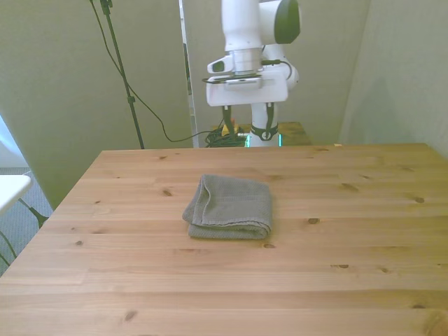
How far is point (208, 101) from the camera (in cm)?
69.8
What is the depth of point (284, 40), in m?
0.674
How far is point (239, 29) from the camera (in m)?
0.599
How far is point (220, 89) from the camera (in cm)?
68.3
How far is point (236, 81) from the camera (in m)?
0.671
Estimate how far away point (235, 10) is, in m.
0.587
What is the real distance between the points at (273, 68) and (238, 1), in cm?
16.1
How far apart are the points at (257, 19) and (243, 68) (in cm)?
10.5
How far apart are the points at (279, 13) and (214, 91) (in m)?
0.231
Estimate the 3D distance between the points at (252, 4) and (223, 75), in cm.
15.7
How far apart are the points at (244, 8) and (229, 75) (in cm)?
14.3
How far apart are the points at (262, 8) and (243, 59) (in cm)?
14.9
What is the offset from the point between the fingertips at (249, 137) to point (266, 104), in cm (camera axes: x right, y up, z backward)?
3.7, 7.6, 5.3
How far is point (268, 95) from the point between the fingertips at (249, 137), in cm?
12.3
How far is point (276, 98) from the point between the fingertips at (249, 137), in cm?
12.6
